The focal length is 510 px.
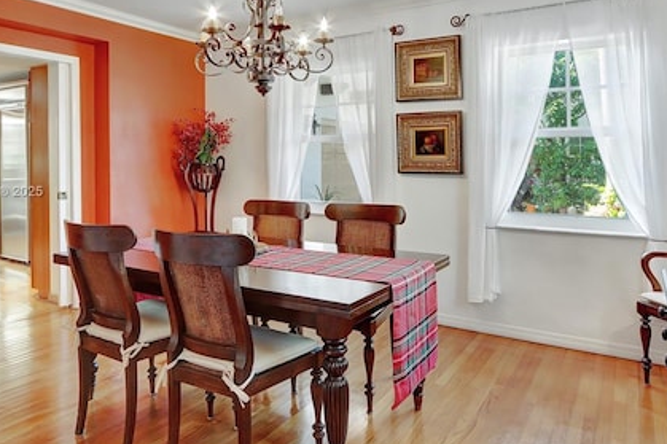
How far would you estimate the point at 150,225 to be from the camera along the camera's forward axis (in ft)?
15.5

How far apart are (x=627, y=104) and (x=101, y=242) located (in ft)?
9.92

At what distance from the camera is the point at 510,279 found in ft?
11.9

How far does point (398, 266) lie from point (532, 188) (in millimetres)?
1774

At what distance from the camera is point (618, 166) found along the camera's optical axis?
10.3 ft

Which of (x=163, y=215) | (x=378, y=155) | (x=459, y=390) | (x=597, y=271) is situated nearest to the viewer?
(x=459, y=390)

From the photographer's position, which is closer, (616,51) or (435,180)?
(616,51)

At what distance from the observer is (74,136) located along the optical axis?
4329mm

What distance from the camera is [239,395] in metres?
1.84

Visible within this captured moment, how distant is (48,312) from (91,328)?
237 cm

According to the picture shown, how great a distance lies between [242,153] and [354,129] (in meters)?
1.33

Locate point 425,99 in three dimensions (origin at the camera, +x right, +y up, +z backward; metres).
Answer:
(0.71, 0.94, -3.84)

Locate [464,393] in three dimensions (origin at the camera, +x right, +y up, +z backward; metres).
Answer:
(0.70, -0.91, -2.78)

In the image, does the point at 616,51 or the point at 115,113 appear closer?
the point at 616,51

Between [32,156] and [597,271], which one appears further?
[32,156]

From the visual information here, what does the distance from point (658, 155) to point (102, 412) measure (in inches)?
133

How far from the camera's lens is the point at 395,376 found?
207 cm

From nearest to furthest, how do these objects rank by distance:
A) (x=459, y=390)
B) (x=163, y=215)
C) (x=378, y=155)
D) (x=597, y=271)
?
(x=459, y=390) < (x=597, y=271) < (x=378, y=155) < (x=163, y=215)

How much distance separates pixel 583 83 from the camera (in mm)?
3231

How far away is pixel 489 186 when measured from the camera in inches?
141

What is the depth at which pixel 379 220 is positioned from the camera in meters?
2.94

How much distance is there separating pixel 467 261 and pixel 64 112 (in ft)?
11.4

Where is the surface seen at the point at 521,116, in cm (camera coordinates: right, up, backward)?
(128, 72, -342)
